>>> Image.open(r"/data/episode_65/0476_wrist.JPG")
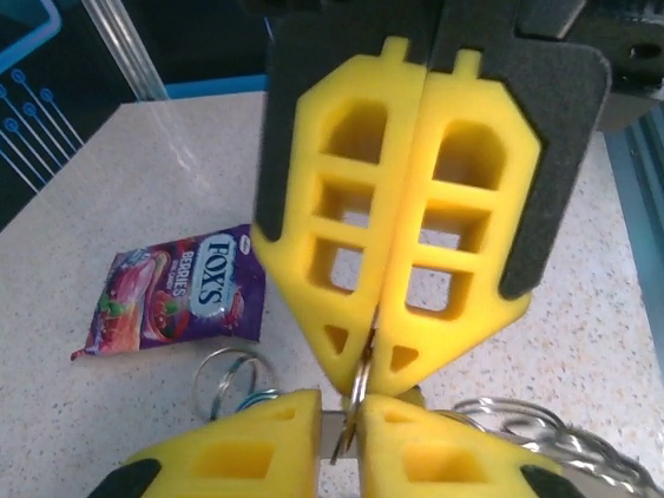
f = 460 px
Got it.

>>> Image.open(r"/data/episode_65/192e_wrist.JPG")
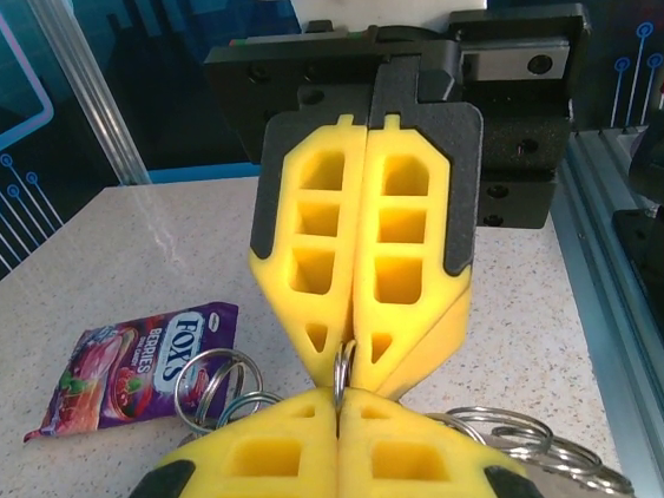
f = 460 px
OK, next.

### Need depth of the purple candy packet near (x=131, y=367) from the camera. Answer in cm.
Somewhere near 39.7 centimetres.

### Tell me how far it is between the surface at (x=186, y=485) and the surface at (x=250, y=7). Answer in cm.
I'd say 69.1 centimetres.

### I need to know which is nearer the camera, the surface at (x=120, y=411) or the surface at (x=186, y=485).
The surface at (x=186, y=485), it seems.

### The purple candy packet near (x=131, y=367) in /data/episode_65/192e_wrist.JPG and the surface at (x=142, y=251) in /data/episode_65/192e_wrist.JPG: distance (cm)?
Roughly 24.7 centimetres in a straight line.

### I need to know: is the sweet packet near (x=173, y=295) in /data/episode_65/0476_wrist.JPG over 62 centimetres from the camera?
Nope

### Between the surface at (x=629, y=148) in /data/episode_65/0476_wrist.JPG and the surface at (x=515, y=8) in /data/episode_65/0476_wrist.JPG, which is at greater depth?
That would be the surface at (x=629, y=148) in /data/episode_65/0476_wrist.JPG.

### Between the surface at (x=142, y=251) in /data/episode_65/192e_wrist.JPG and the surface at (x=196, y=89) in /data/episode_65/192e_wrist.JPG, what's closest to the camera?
The surface at (x=142, y=251) in /data/episode_65/192e_wrist.JPG, I think.

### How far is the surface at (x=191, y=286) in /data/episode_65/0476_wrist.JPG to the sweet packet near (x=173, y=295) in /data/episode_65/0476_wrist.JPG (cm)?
That's roughly 1.7 centimetres.

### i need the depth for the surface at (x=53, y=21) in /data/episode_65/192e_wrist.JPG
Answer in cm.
Looks like 68.0 centimetres.

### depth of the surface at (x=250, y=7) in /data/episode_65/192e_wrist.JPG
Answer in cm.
Looks like 63.6 centimetres.

